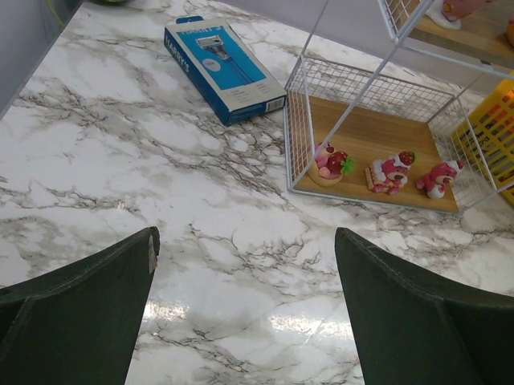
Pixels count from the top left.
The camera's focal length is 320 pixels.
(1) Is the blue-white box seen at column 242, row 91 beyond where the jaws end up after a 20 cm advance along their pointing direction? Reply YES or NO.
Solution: YES
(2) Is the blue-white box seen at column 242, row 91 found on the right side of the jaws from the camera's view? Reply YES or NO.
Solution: NO
